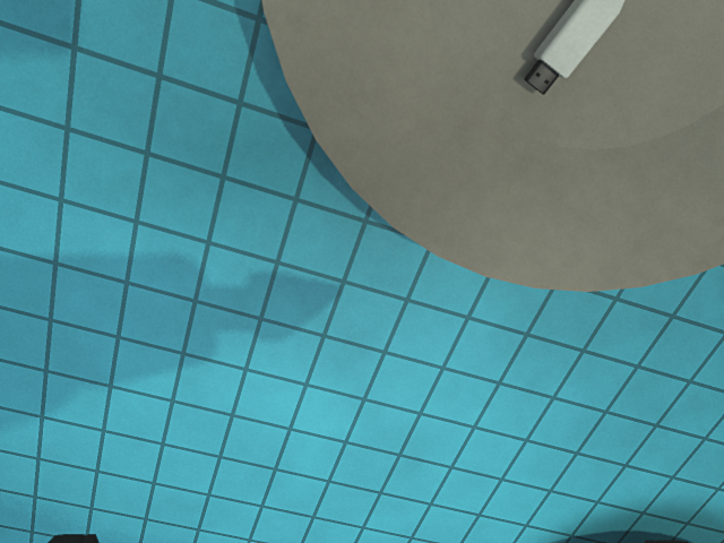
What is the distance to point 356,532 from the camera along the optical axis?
26.6 centimetres

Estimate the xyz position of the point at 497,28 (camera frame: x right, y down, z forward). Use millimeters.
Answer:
(41, -73, 159)

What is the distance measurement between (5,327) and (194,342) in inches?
2.89

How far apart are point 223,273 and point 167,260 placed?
0.068 feet

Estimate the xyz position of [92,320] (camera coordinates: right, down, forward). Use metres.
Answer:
(-0.106, 0.019, 0.207)

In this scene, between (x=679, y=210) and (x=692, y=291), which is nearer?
(x=679, y=210)

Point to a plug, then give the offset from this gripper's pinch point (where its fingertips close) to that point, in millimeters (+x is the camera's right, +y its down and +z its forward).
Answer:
(571, 41), offset (60, -115, 59)

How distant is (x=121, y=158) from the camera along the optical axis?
17.9cm

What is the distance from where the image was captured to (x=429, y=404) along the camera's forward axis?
23.0 cm

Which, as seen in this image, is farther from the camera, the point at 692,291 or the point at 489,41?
the point at 692,291

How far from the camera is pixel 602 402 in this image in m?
0.231

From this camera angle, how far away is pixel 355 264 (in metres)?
0.198

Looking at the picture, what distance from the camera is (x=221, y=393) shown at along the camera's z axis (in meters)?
0.225

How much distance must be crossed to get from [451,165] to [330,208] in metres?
0.046

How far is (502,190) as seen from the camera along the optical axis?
17.5 cm

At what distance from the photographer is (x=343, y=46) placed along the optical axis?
0.495 ft

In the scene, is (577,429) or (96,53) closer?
(96,53)

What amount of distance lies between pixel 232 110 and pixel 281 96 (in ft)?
0.055
